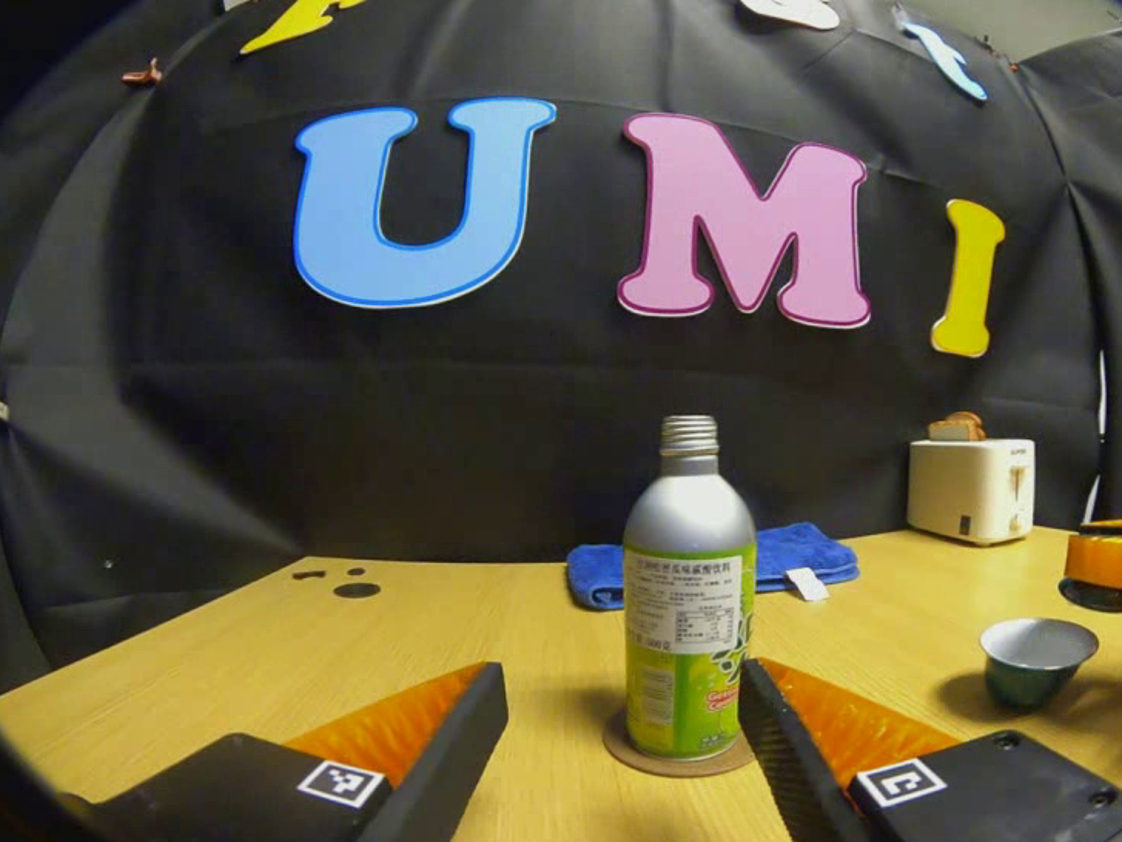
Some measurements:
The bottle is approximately 5.7 cm in width.
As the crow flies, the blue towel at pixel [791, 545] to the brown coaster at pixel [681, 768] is 43.4 cm.
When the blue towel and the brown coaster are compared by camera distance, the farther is the blue towel.
